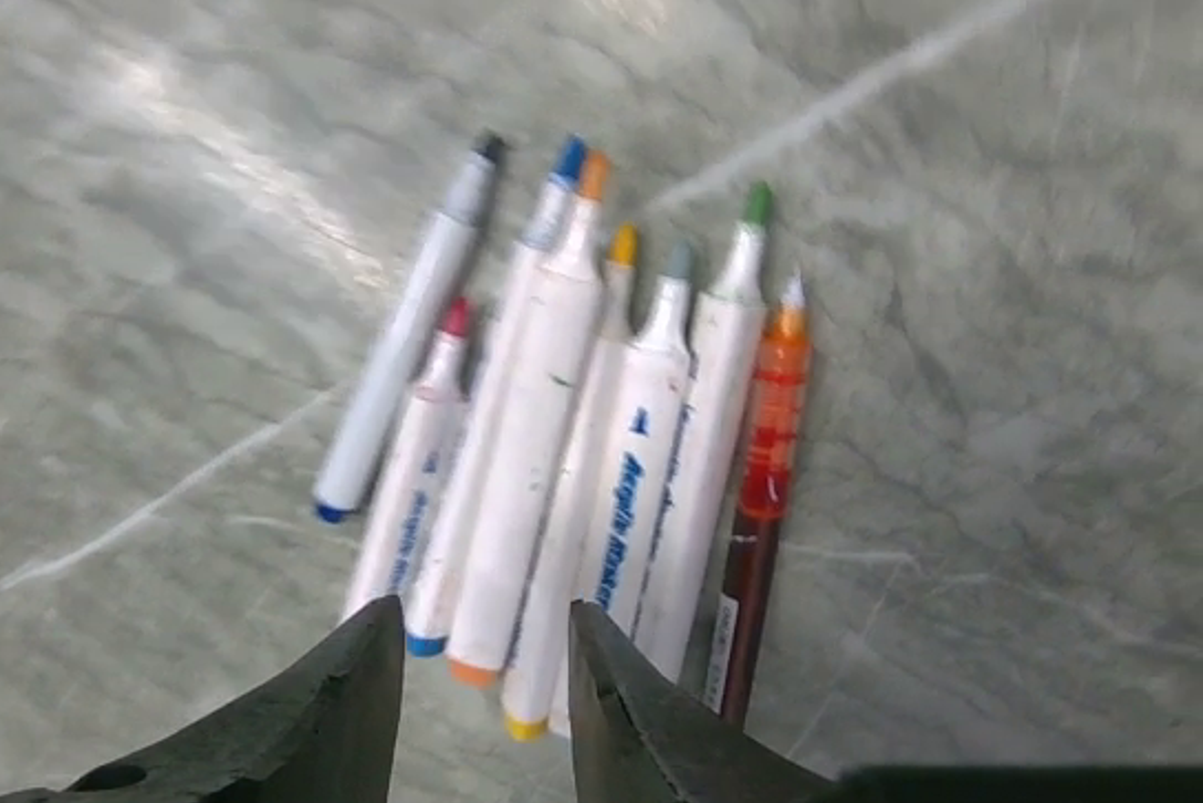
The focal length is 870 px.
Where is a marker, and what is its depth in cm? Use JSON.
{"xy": [454, 231], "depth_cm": 16.9}
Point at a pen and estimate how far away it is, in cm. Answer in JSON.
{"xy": [567, 295], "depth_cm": 15.8}
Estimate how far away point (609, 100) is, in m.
0.16
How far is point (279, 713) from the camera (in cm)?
9.5
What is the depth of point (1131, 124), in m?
0.14
